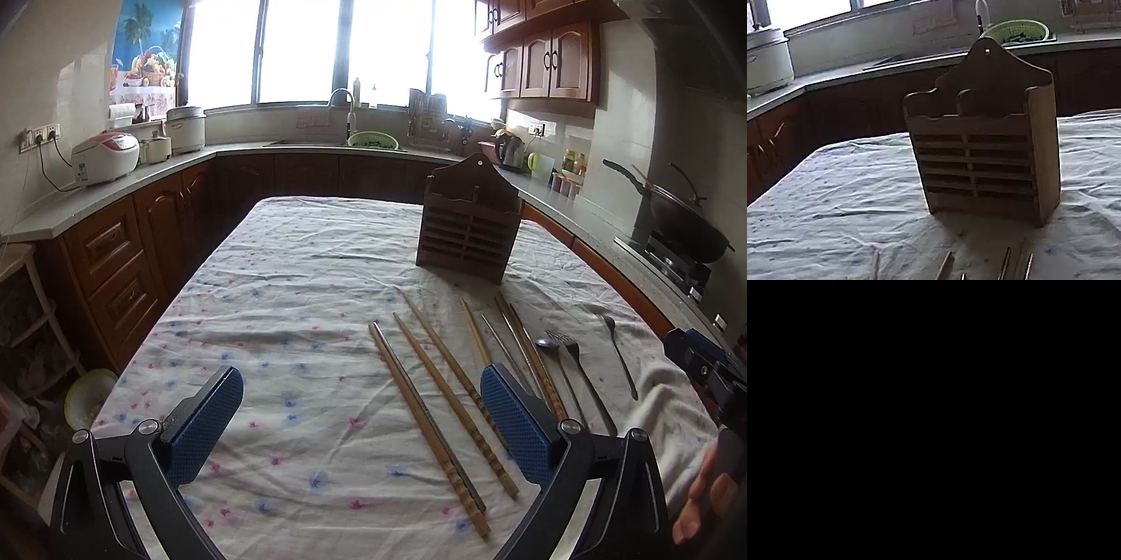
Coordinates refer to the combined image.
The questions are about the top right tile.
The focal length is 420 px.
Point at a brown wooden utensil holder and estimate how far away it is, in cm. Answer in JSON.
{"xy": [984, 143], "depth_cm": 41.7}
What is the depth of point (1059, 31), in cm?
184.7
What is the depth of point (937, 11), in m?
2.01
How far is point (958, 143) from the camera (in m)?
0.43
